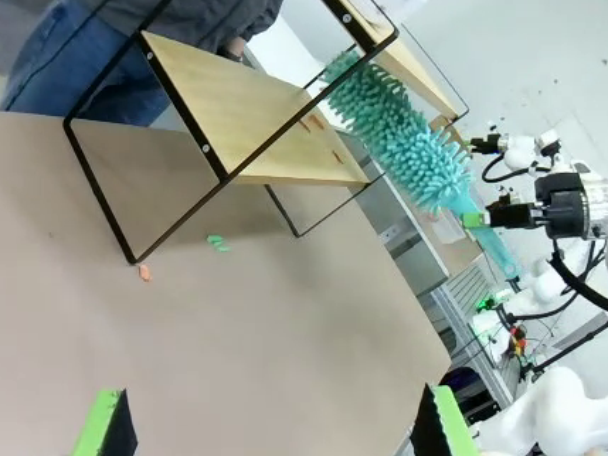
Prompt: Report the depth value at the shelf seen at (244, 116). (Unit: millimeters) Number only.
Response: 599

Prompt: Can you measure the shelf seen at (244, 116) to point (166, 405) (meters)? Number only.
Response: 0.341

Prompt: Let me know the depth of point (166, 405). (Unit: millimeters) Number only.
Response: 472

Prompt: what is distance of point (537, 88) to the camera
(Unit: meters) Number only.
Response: 3.393

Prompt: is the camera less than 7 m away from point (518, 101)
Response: Yes.

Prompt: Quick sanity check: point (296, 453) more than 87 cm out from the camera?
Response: No.

